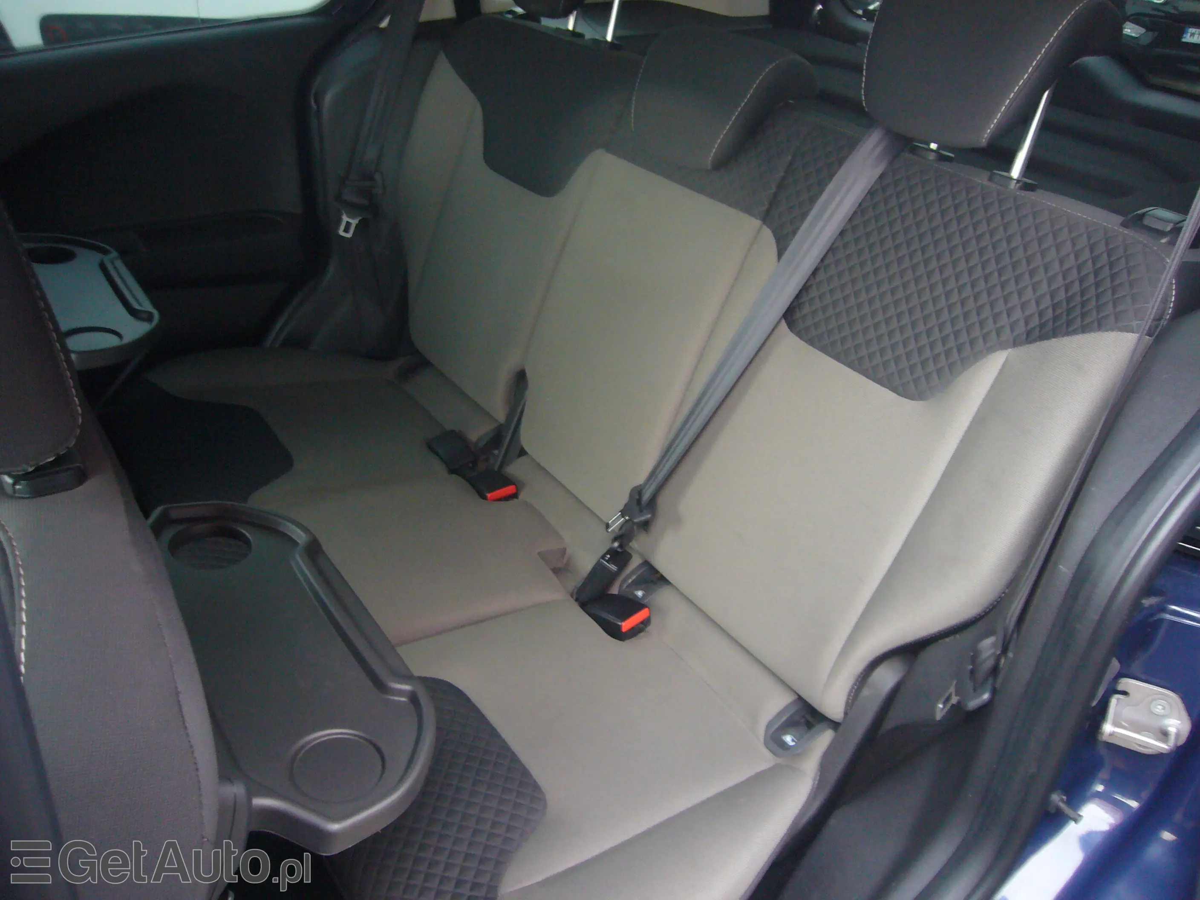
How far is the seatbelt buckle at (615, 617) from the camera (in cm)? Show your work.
Opposite edges: (600, 595), (639, 634)
Real size ≈ 6.7 cm
Size in the image = √((639 − 600)² + (634 − 595)²) = 55 px
Focal length ≈ 970 px
Depth = focal length × real size ÷ size in the image = 970 × 6.7 ÷ 55 = 118.2 cm
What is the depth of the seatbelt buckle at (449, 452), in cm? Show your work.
Opposite edges: (438, 434), (472, 471)
Real size ≈ 7.4 cm
Size in the image = √((472 − 438)² + (471 − 434)²) = 50 px
Depth = focal length × real size ÷ size in the image = 970 × 7.4 ÷ 50 = 143.6 cm
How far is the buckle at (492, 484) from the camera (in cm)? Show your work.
Opposite edges: (470, 486), (515, 483)
Real size ≈ 6.5 cm
Size in the image = √((515 − 470)² + (486 − 483)²) = 45 px
Depth = focal length × real size ÷ size in the image = 970 × 6.5 ÷ 45 = 140.1 cm
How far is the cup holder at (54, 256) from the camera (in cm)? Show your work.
Opposite edges: (27, 254), (76, 254)
Real size ≈ 6.5 cm
Size in the image = 76 − 27 = 49 px
Depth = focal length × real size ÷ size in the image = 970 × 6.5 ÷ 49 = 128.7 cm
